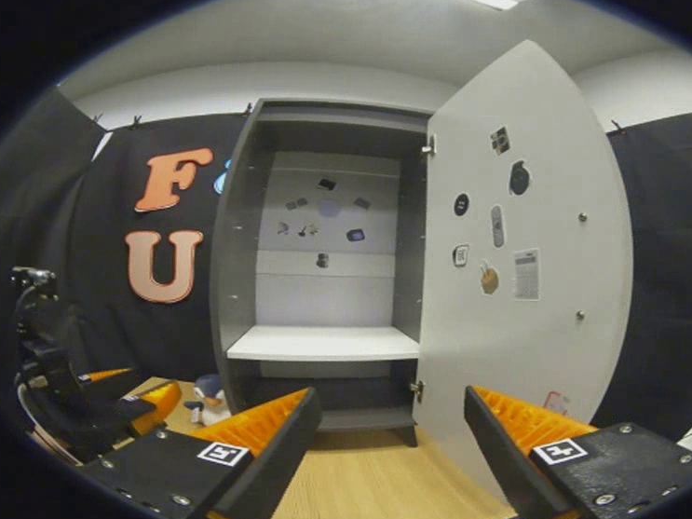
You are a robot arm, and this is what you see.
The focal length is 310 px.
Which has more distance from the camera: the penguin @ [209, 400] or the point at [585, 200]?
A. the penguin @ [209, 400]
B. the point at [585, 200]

A. the penguin @ [209, 400]

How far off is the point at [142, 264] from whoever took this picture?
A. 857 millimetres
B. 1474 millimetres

A. 857 millimetres

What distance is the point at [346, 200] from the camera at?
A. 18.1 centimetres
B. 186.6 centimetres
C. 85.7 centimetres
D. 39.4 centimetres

C. 85.7 centimetres

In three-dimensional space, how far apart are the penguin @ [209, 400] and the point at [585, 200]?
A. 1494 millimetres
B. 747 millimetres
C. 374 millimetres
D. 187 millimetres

B. 747 millimetres

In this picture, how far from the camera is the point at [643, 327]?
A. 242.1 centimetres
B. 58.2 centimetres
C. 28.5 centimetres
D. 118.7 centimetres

B. 58.2 centimetres

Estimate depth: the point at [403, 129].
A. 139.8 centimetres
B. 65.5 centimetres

B. 65.5 centimetres

